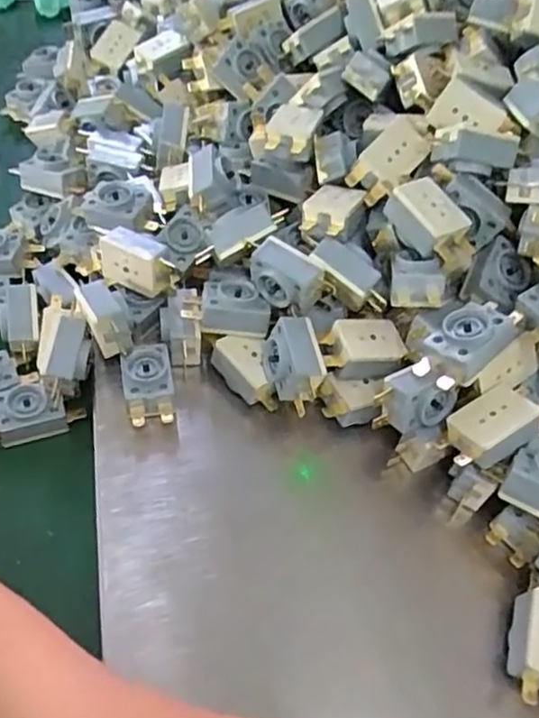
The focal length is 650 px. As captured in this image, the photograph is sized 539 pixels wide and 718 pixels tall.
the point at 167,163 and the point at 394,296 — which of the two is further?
the point at 167,163

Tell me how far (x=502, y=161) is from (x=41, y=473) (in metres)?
0.30

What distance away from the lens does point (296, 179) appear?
0.39 metres

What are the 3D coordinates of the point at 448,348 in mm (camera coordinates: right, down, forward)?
(85, -5, 313)

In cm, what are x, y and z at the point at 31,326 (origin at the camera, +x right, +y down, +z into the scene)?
(-14.8, -2.0, 39.7)

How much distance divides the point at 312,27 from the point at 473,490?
0.32 m

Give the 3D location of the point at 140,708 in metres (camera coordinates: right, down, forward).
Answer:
(-0.040, 0.107, 0.193)

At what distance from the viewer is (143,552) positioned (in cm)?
29.9

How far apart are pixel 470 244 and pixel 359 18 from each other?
0.18 meters

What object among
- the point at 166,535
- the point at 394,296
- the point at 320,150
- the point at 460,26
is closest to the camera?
the point at 166,535

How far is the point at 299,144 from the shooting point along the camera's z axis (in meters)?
0.37

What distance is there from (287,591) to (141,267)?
182mm

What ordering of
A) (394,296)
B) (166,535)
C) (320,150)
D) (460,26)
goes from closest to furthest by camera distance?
(166,535) < (394,296) < (320,150) < (460,26)

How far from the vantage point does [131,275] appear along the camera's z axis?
358 millimetres

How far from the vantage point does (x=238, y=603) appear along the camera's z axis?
0.953 feet

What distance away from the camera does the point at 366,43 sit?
425 mm

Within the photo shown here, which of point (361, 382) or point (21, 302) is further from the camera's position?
point (21, 302)

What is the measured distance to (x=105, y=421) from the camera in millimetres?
340

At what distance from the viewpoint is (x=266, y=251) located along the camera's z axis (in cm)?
34.4

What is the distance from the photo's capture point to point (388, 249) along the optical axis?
1.195ft

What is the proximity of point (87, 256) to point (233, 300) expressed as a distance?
10.4 centimetres

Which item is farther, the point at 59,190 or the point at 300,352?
the point at 59,190

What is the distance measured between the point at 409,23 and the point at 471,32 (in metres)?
0.04
